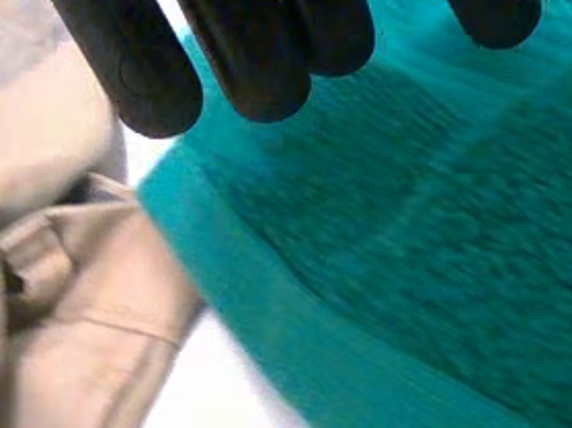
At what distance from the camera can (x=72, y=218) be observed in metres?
0.216

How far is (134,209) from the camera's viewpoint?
216mm

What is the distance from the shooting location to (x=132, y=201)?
0.716ft

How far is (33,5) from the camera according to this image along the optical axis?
50.8 cm

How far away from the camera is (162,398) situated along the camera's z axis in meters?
0.180

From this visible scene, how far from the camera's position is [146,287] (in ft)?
0.640

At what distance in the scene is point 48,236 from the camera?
21.4cm

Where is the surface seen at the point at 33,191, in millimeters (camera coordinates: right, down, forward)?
(-67, -7, 228)

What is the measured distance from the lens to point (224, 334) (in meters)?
0.181

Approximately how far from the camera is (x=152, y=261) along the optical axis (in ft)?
0.656
